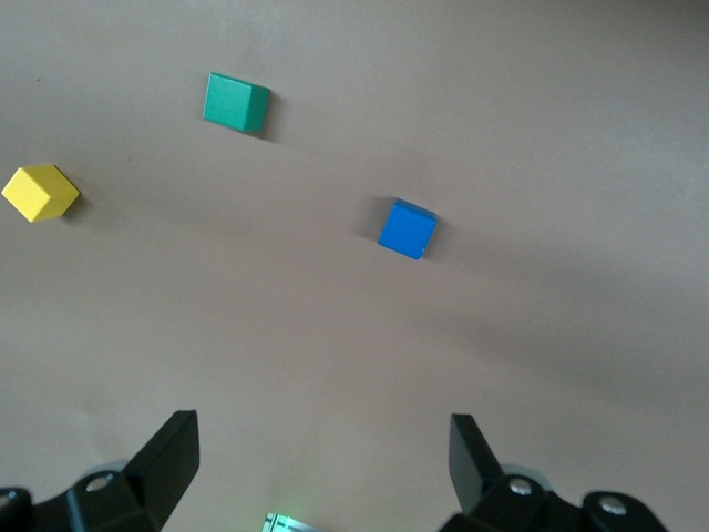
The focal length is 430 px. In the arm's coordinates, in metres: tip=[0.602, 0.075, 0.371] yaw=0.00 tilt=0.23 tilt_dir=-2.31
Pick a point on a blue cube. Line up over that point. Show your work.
Blue cube: pixel (410, 226)
Spot straight below the gripper: (389, 239)
Offset right in the picture: about 0.023 m
Offset up in the picture: about 0.015 m
Picture right, in the arm's axes = (cos(yaw), sin(yaw)) = (cos(0.00), sin(0.00)) = (1.000, 0.000)
Picture up, in the arm's axes = (-sin(yaw), cos(yaw)) = (0.000, 1.000)
Move = offset right * picture right + offset up * picture up = 0.023 * (1.000, 0.000) + 0.015 * (0.000, 1.000) = (0.023, 0.015) m
Target = tip + move = (0.602, 0.075) + (0.023, 0.015) = (0.625, 0.090) m
Length of the move = sqrt(0.023^2 + 0.015^2) = 0.027 m
Lined up to begin with (within 0.02 m)? 0.027 >= 0.02, so no
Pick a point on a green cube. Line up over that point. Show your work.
Green cube: pixel (235, 104)
Spot straight below the gripper: (389, 239)
Offset right in the picture: about -0.162 m
Offset up in the picture: about 0.144 m
Picture right, in the arm's axes = (cos(yaw), sin(yaw)) = (cos(0.00), sin(0.00)) = (1.000, 0.000)
Picture up, in the arm's axes = (-sin(yaw), cos(yaw)) = (0.000, 1.000)
Move = offset right * picture right + offset up * picture up = -0.162 * (1.000, 0.000) + 0.144 * (0.000, 1.000) = (-0.162, 0.144) m
Target = tip + move = (0.602, 0.075) + (-0.162, 0.144) = (0.440, 0.219) m
Length of the move = sqrt((-0.162)^2 + 0.144^2) = 0.217 m
Lined up to begin with (within 0.02 m)? 0.217 >= 0.02, so no
